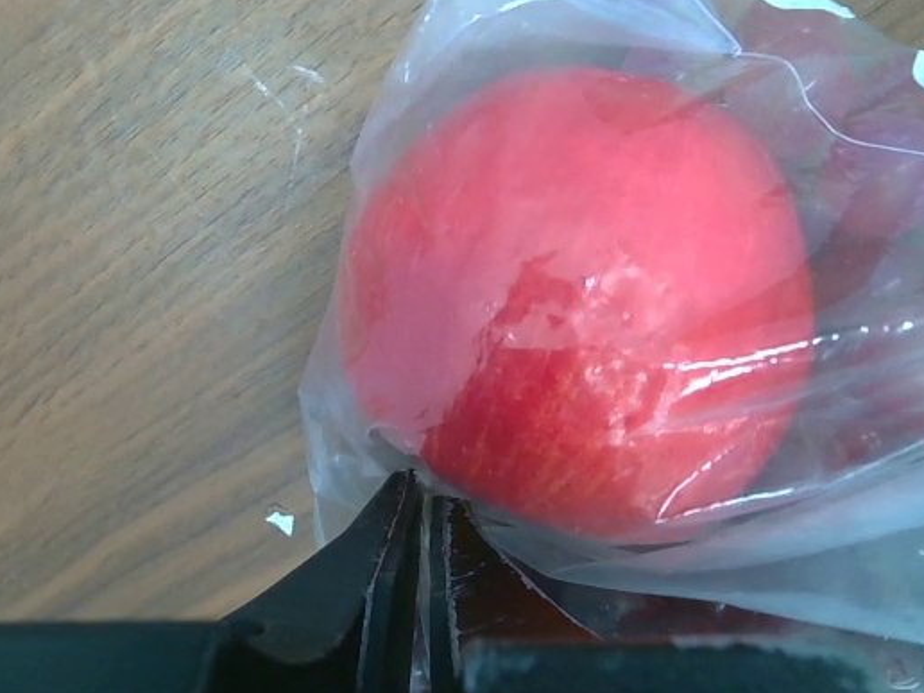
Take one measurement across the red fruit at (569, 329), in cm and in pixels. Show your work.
Actual size ~ 7.3 cm
Edge pixels: (483, 501), (687, 94)
Size in pixels = sqrt((687 - 483)**2 + (501 - 94)**2) = 455 px
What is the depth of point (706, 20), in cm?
13.9
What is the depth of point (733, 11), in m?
0.139
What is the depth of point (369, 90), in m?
0.144
